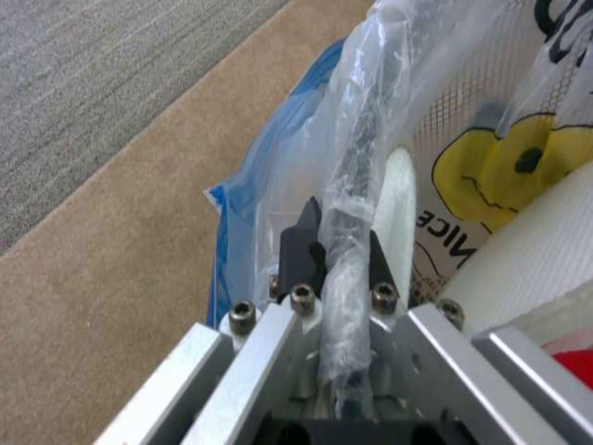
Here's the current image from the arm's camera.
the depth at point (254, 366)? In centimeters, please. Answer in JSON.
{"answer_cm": 7.3}
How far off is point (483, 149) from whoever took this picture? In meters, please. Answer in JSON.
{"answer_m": 0.169}
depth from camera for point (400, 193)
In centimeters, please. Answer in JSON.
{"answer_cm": 14.6}
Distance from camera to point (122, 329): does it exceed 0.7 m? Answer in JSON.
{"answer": false}
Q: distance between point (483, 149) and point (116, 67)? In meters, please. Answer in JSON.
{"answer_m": 0.652}
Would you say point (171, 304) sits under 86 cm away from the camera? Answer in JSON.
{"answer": true}
